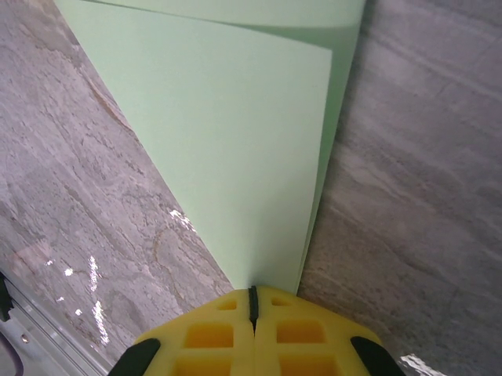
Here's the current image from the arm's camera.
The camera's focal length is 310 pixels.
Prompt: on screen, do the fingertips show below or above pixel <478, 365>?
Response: above

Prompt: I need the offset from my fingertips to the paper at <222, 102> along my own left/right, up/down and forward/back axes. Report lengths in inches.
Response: left 0.3 in, up 2.3 in, forward 0.2 in

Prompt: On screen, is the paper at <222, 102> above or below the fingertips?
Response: above

